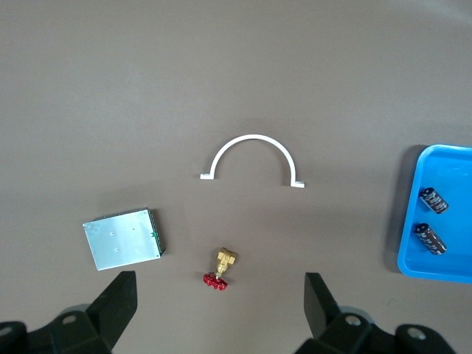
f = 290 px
- Left/right offset of the grey box located at <123, 239> with respect to the end effector? Answer in a sentence.
- To be in line with the grey box located at <123, 239>, the fingertips should slide 211 mm to the left.
- need to line up on the white curved clip located at <251, 136>, how much each way
Answer in a sentence.
- Aligning the claw with the white curved clip located at <251, 136> in the gripper frame takes 35 mm to the right and 110 mm up.
- If the end effector travels 200 mm straight along where it's pointed, does it stop short of the grey box located at <123, 239>?
- Yes
- Along the tool's pointing axis, how far past the tip is the white curved clip located at <251, 136>? Answer in a sentence.
- To be level with the white curved clip located at <251, 136>, the gripper must still advance 379 mm.
